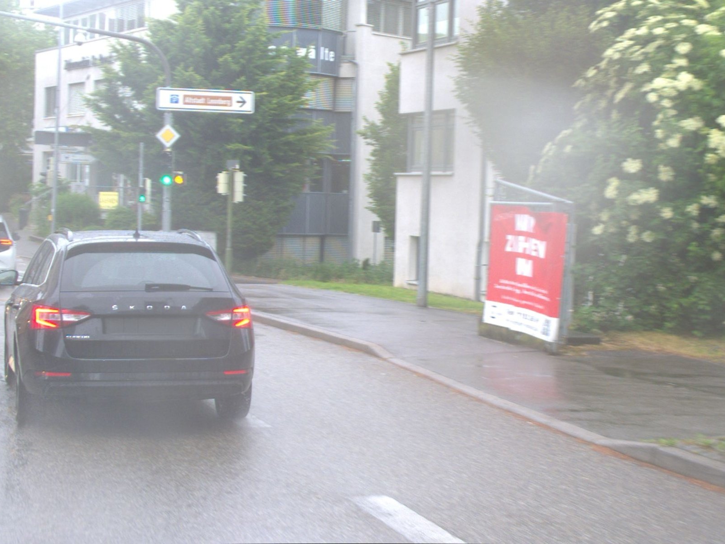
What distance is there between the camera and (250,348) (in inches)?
423

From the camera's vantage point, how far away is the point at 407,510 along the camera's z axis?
854 centimetres

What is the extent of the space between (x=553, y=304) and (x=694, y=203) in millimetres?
3572

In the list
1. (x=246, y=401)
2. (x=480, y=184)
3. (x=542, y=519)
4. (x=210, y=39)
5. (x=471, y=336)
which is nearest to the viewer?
(x=542, y=519)

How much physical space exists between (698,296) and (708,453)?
1099 centimetres

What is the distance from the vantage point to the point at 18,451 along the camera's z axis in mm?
10588

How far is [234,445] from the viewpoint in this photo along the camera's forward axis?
1083 centimetres

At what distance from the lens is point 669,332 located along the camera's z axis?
20389 mm

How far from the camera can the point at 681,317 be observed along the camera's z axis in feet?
67.0

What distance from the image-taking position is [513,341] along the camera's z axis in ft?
63.7

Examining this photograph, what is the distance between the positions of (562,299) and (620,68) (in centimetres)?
501

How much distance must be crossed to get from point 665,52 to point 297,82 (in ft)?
116

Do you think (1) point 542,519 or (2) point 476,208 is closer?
(1) point 542,519

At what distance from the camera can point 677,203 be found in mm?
20933

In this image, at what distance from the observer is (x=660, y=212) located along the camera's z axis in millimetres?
20423

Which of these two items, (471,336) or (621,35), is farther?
(621,35)

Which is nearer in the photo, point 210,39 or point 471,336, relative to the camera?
point 471,336

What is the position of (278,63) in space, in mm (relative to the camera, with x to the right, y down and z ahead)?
(-2983, -7365, 55095)

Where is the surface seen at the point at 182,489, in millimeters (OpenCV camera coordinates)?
(-1203, 1448, 10406)

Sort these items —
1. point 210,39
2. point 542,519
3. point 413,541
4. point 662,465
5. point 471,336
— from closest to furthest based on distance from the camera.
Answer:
1. point 413,541
2. point 542,519
3. point 662,465
4. point 471,336
5. point 210,39

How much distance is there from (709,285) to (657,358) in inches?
86.1

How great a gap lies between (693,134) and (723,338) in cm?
278

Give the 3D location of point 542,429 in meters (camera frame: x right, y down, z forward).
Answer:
(1.42, 1.23, 12.30)
